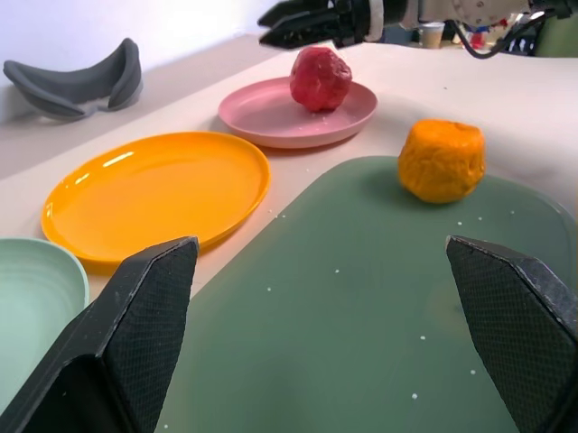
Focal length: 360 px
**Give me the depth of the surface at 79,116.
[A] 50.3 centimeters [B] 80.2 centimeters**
A

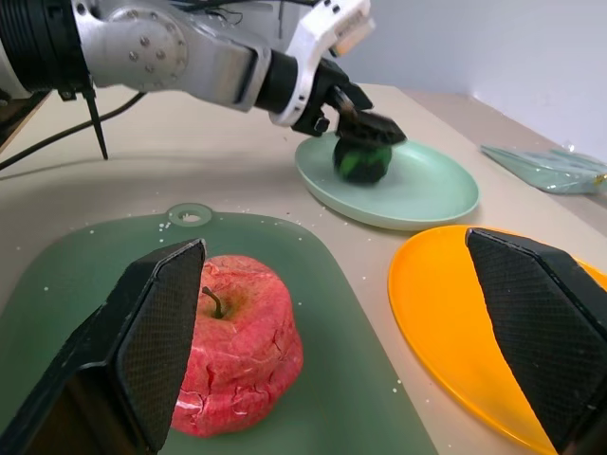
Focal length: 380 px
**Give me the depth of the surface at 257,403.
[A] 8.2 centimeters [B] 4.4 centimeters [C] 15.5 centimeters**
C

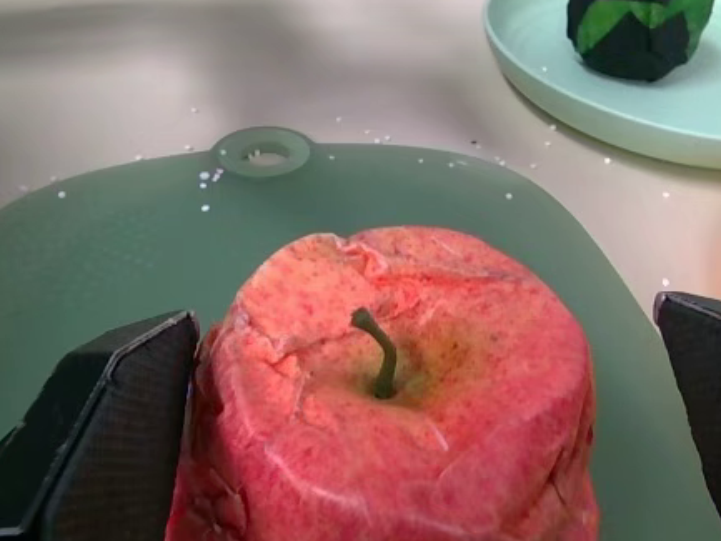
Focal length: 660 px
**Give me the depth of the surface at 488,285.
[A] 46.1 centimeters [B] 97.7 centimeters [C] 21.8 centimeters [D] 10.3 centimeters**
D

